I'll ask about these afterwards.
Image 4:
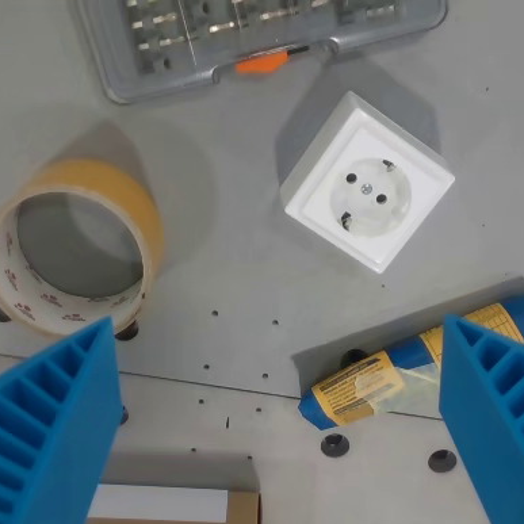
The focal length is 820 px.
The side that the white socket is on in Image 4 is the right.
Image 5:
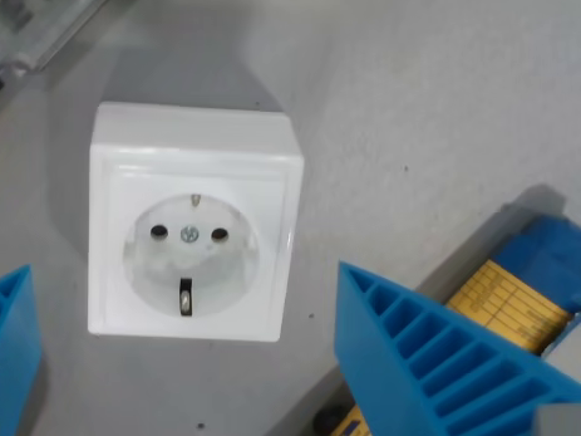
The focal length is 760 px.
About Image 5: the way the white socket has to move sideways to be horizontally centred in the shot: right.
